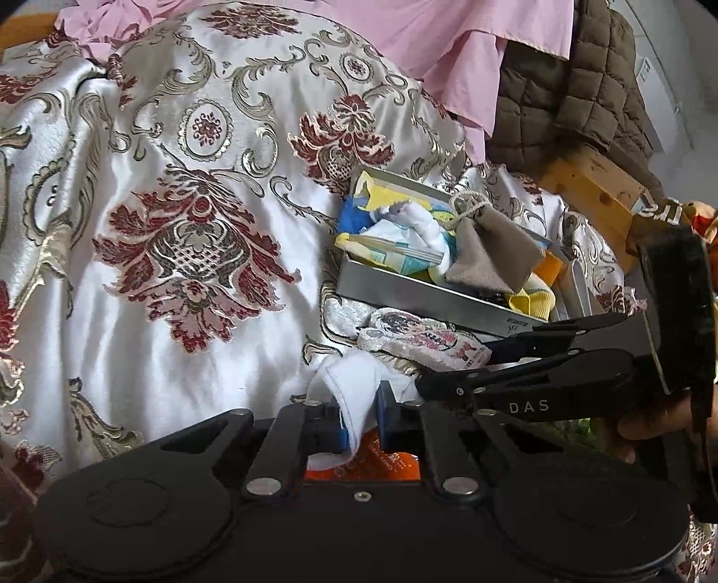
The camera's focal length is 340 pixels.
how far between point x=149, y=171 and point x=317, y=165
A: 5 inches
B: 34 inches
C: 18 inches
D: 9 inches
D
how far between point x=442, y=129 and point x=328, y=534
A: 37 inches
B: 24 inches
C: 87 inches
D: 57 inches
B
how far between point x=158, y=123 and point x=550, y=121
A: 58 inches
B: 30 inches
B
